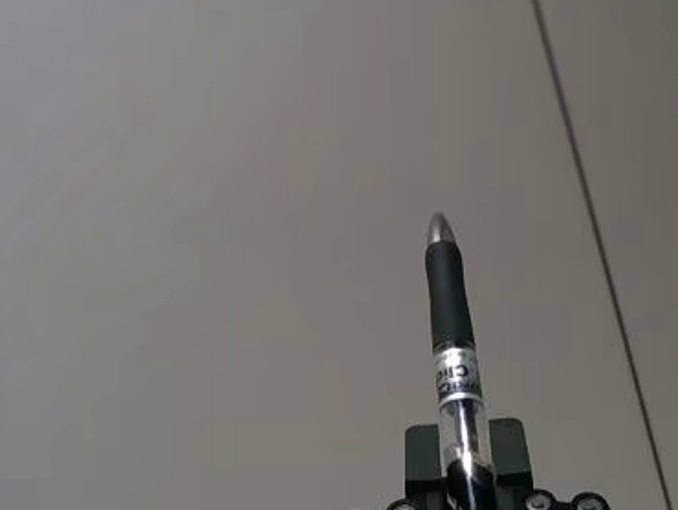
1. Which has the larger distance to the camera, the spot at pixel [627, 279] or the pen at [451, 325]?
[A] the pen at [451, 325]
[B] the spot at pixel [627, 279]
[B] the spot at pixel [627, 279]
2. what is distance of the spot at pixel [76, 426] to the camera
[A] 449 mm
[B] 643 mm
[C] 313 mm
[C] 313 mm
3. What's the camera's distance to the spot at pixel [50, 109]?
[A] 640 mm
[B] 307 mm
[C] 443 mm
[B] 307 mm
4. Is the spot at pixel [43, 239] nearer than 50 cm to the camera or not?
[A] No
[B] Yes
[B] Yes
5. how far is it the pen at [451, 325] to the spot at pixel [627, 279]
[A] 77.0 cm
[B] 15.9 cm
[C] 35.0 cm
[C] 35.0 cm
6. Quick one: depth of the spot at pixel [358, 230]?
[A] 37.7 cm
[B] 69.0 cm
[A] 37.7 cm
